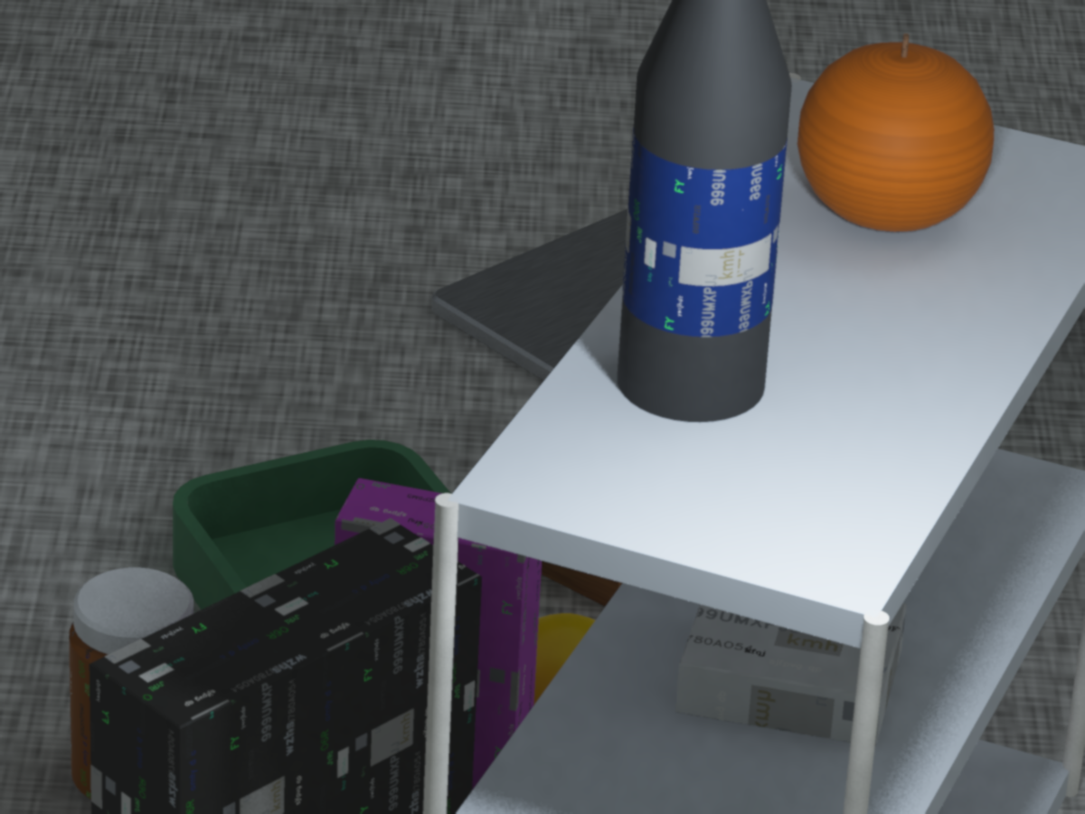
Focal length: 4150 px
(1) If you measured straight from the surface at (411, 481) to the surface at (397, 755) with a ruler, what would you get?
Options: 39 cm | 26 cm
Solution: 39 cm
(2) What's the range from the camera to the surface at (609, 685)?
Options: 82 cm | 178 cm
Solution: 178 cm
(3) If you stretched a string from the surface at (609, 685) straight to the surface at (329, 493), how long would it be?
Options: 90 cm | 45 cm | 11 cm | 23 cm
Solution: 45 cm
(4) Tell me the distance from the camera to the surface at (938, 557).
Options: 188 cm | 127 cm
Solution: 188 cm
(5) Q: distance between the surface at (356, 609) and the surface at (938, 557)?
Options: 28 cm | 14 cm | 7 cm
Solution: 28 cm
(6) Could you estimate how far the surface at (329, 493) is from the camera?
Options: 220 cm | 106 cm | 458 cm
Solution: 220 cm
(7) Please tell me the depth of the surface at (1061, 612) as seen from the camera.
Options: 356 cm | 217 cm
Solution: 217 cm
(8) Estimate the camera's range to the surface at (411, 481).
Options: 219 cm | 113 cm
Solution: 219 cm
